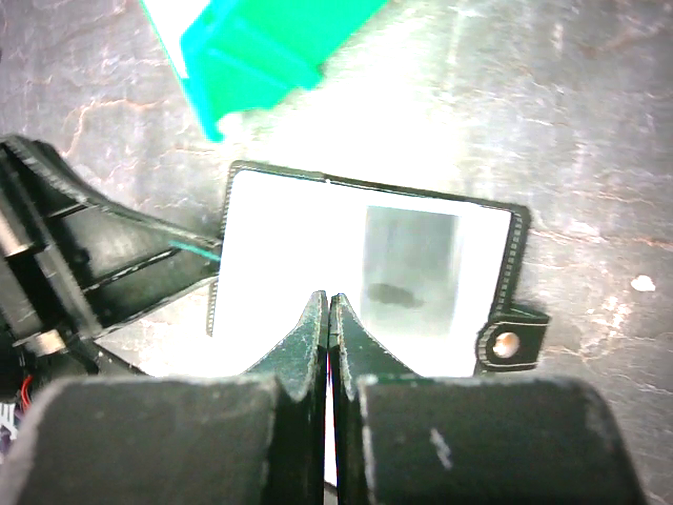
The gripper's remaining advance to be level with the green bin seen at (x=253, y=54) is 87 mm.
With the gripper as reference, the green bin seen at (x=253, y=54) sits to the left.
